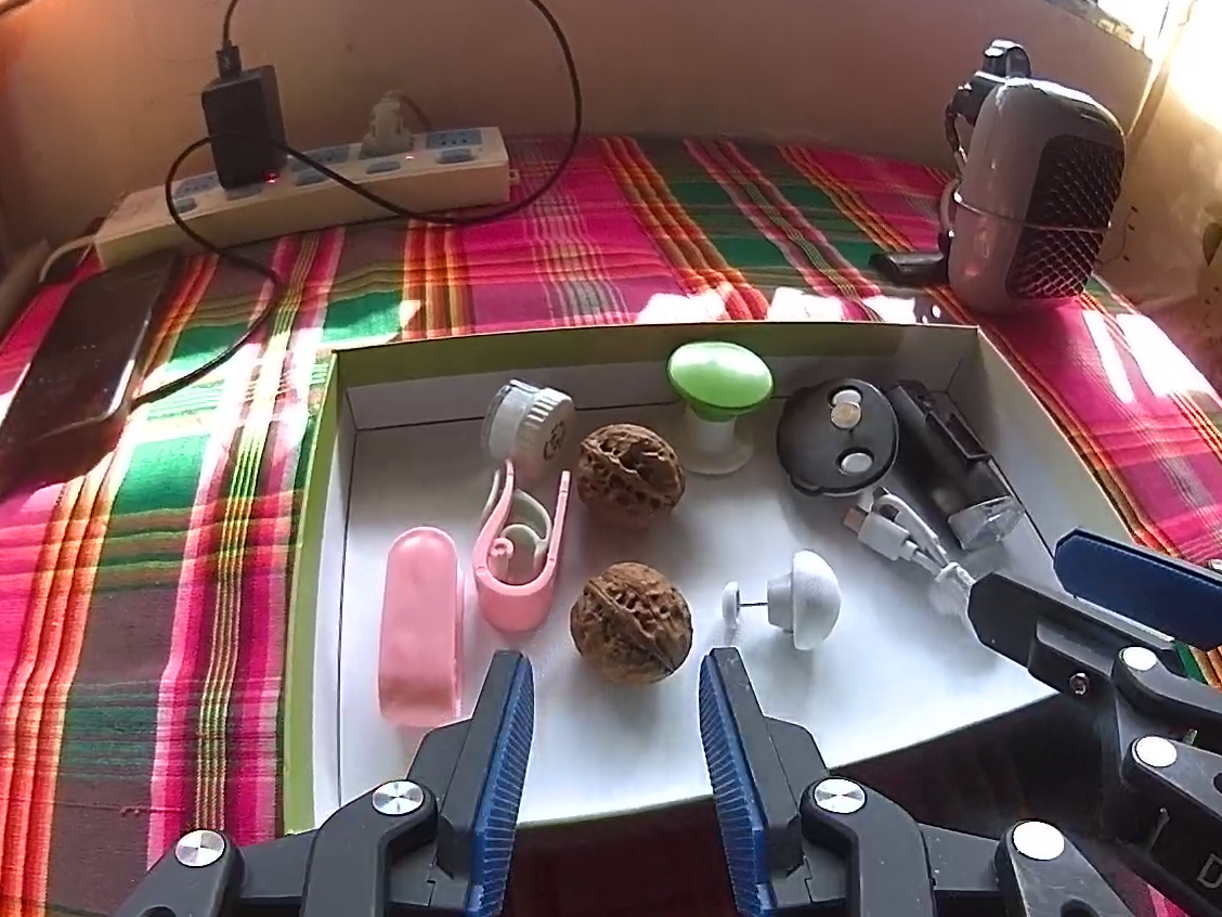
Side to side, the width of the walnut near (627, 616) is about 3cm.
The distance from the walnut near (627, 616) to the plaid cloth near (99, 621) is 17cm.
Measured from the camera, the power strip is 32cm away.
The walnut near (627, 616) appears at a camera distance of 15cm.
